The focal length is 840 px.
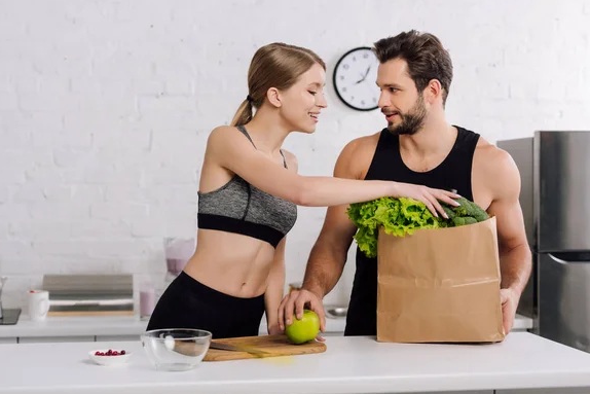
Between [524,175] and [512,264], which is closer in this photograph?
[512,264]

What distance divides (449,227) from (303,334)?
430 mm

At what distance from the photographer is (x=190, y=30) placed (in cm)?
376

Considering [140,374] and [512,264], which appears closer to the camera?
[140,374]

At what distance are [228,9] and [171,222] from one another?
99cm

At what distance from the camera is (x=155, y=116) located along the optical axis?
147 inches

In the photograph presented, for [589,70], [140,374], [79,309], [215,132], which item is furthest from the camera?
[589,70]

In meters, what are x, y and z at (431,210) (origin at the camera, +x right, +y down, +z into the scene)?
(0.33, 0.03, 2.03)

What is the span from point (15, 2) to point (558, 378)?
284cm

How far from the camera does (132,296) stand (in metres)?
3.44

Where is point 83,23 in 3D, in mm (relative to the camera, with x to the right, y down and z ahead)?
(-928, -763, 3699)

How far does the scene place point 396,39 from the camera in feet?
8.08

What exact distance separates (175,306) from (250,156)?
0.48 m

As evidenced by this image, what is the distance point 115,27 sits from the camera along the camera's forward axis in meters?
3.72

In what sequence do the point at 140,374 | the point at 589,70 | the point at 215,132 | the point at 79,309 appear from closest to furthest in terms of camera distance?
the point at 140,374, the point at 215,132, the point at 79,309, the point at 589,70

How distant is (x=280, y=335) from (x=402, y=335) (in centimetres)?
31

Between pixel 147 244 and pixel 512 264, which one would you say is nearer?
pixel 512 264

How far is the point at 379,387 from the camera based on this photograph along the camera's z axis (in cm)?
173

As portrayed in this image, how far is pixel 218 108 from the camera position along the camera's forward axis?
3.79 meters

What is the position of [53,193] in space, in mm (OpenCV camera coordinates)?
(-1057, -14, 3693)

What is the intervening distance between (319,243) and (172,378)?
0.89 m

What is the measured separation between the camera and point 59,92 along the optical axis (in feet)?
12.1

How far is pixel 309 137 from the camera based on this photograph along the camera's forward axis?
3.87m
